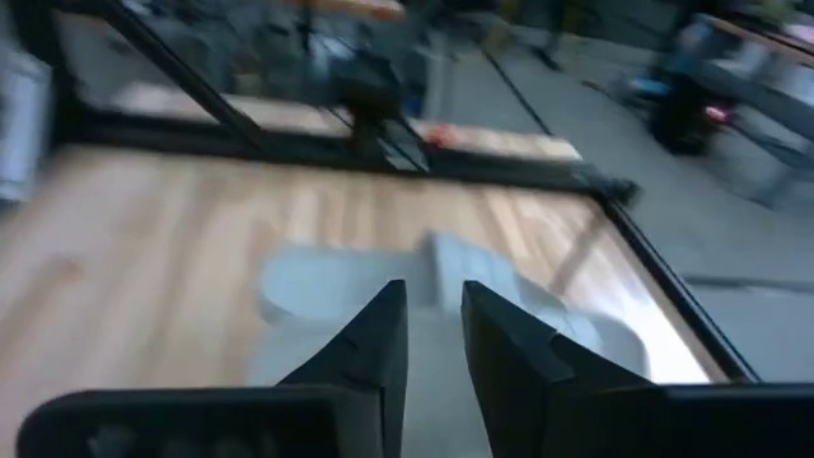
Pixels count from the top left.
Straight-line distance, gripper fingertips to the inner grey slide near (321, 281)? approx. 0.228 m
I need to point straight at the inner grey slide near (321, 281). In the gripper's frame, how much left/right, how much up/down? left: 0.076 m, then down: 0.098 m
